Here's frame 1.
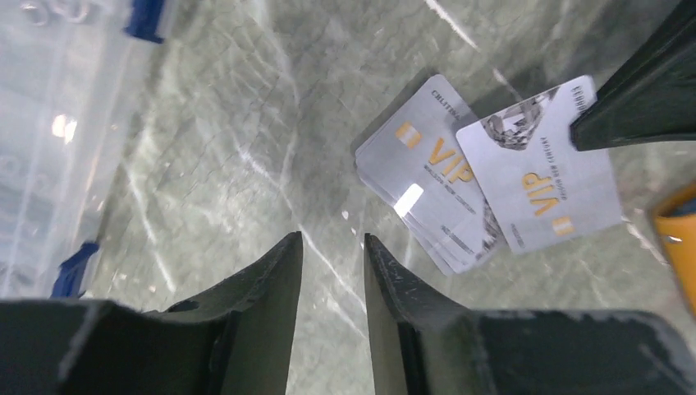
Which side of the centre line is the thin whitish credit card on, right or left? right
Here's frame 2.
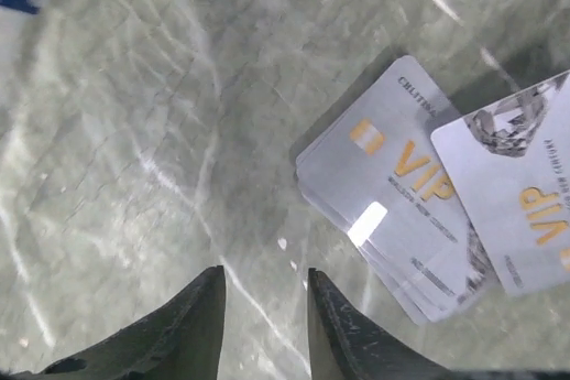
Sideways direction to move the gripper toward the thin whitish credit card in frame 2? right
